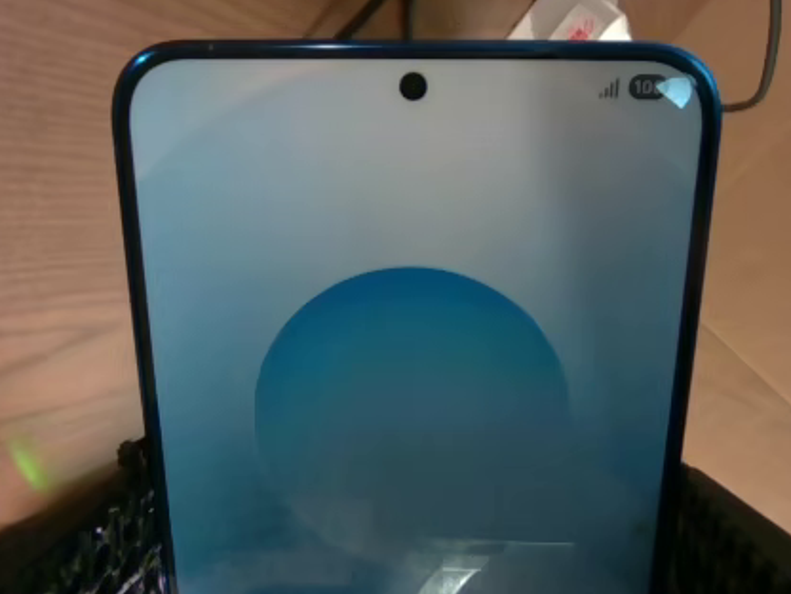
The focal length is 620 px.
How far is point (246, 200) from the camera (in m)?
0.078
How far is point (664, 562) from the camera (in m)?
0.089
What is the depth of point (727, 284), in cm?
74.9
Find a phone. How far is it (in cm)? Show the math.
Location: (415, 210)
Edge pixels: (135, 332), (694, 332)
Apparent size = 694 − 135 = 559 px
True size ≈ 7.5 cm
Depth = focal length × true size ÷ apparent size = 620 × 7.5 ÷ 559 = 8.3 cm
